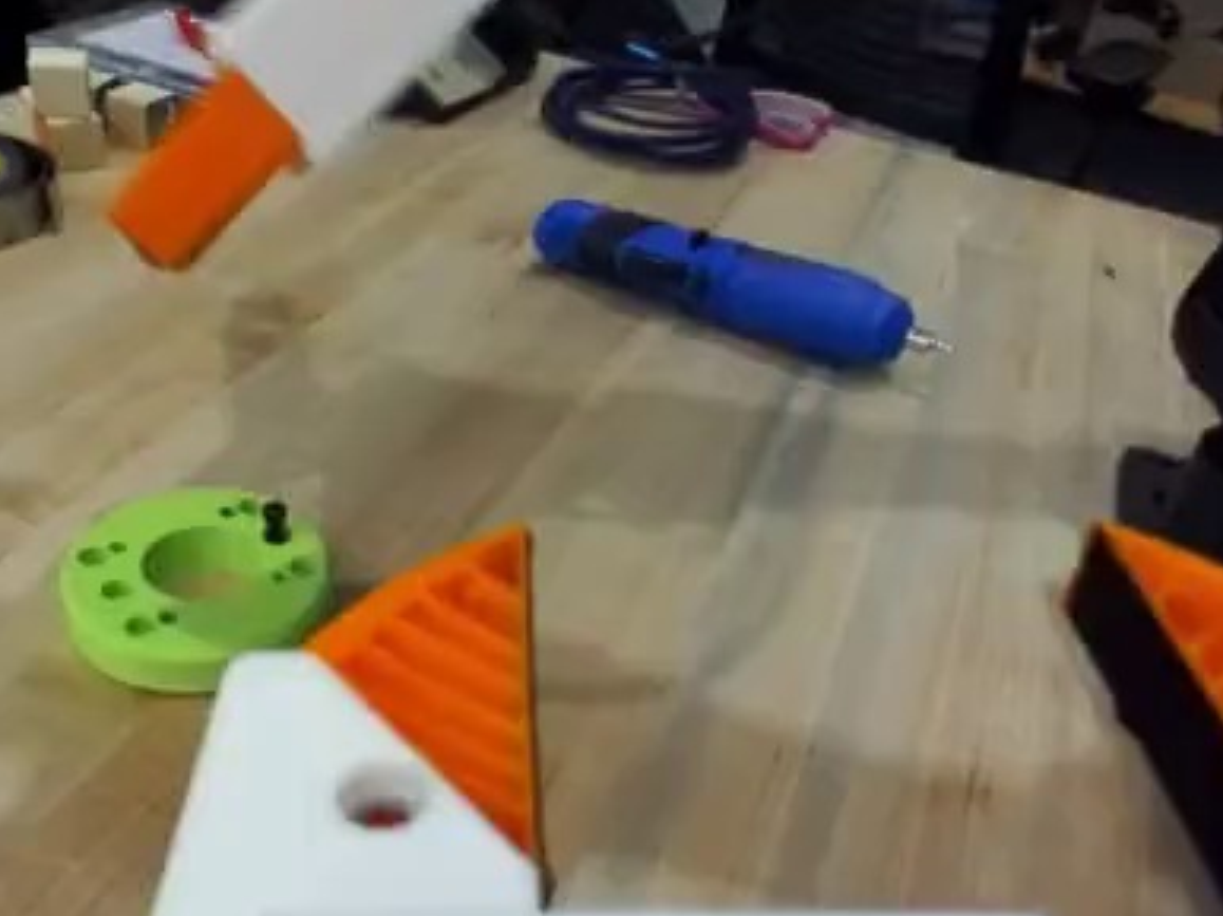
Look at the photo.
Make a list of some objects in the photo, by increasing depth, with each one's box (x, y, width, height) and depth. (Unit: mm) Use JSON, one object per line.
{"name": "green plastic ring", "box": [57, 488, 273, 206], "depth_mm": 373}
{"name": "blue electric screwdriver", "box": [532, 200, 419, 168], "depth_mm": 573}
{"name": "wooden block", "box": [29, 44, 66, 73], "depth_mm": 635}
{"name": "wooden block", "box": [32, 111, 76, 60], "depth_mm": 658}
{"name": "wooden block", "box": [101, 82, 80, 67], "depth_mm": 689}
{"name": "dark cable coil", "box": [542, 60, 215, 108], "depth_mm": 860}

